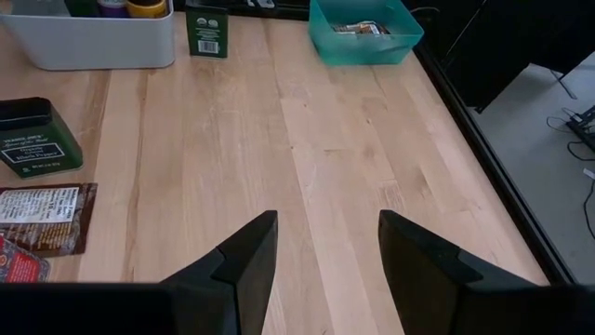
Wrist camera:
three-part fingertip move to the white plastic bin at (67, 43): 30.0 cm left, 7.2 cm up and 30.4 cm forward
